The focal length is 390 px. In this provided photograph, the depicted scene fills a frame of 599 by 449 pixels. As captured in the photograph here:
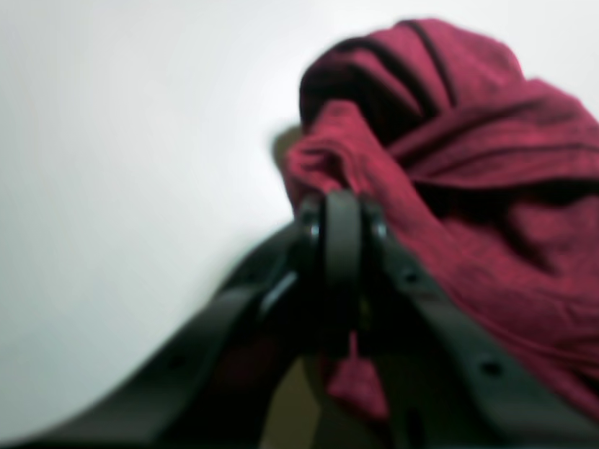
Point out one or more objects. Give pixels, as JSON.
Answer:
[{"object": "t-shirt", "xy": [548, 267]}]

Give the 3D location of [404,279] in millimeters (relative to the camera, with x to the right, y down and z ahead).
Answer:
(23, 12, 83)

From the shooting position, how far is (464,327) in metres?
0.067

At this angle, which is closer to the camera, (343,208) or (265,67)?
(343,208)

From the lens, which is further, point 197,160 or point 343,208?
point 197,160

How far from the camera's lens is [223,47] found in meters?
0.208

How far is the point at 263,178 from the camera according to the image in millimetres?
187

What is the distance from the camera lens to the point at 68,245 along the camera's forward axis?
0.163m

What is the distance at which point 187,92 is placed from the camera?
7.69 inches

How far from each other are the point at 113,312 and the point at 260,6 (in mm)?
174

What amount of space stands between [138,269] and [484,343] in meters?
0.139

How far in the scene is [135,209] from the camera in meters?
0.172

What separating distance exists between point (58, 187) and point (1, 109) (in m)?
0.043

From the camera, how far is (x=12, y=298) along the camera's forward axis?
153 millimetres

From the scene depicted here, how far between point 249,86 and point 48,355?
0.479 feet

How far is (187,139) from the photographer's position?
0.614 ft

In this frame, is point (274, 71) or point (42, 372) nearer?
point (42, 372)

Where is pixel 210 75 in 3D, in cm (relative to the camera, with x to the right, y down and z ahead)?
(-4.3, -7.4, 20.1)
